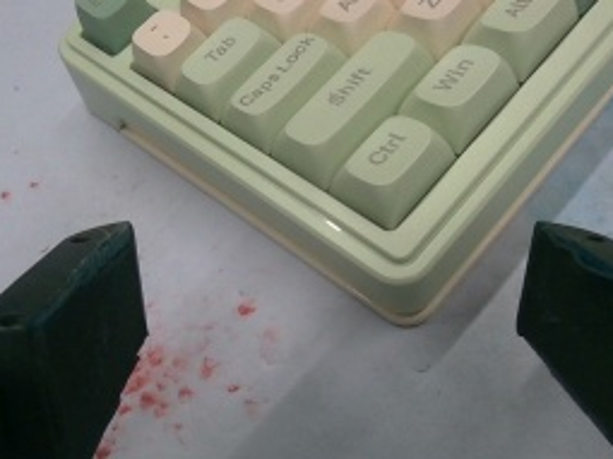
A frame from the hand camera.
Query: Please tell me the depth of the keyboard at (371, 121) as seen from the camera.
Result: 11.7 centimeters.
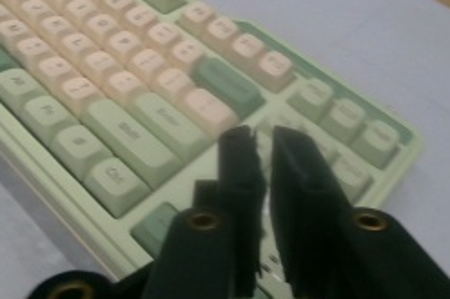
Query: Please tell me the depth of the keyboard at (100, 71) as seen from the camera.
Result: 19.4 centimeters.
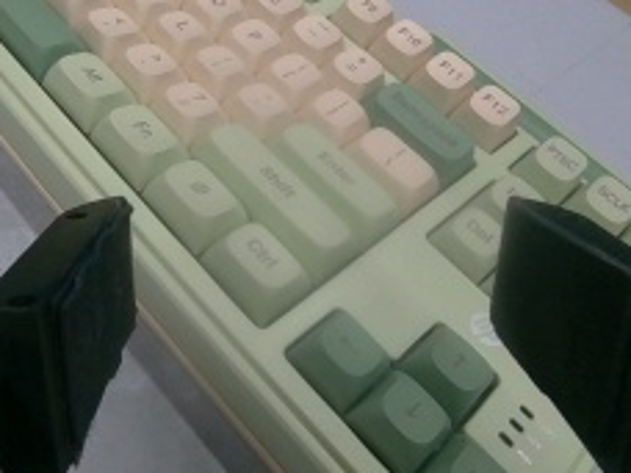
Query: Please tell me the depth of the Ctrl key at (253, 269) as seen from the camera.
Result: 14.0 centimeters.
